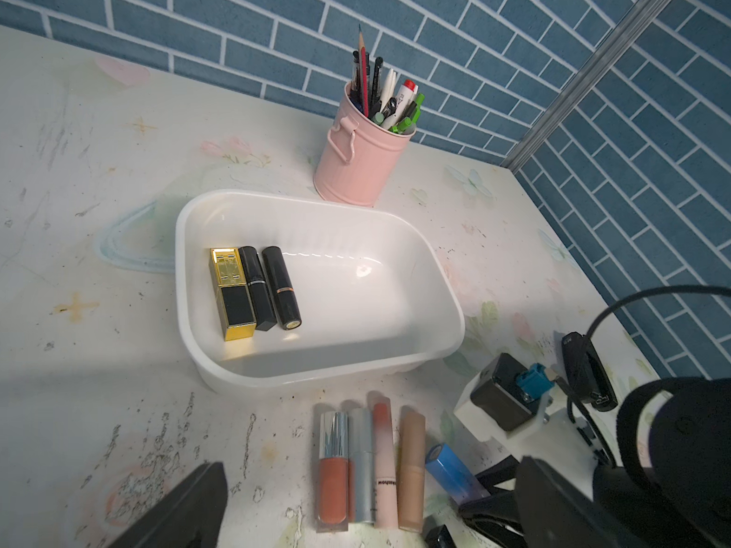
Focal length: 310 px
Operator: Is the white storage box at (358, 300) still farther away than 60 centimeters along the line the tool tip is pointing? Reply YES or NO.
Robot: NO
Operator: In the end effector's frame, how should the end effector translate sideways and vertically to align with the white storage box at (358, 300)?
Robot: The alignment correction needed for the white storage box at (358, 300) in the tool frame is 1.3 centimeters to the left and 8.0 centimeters down.
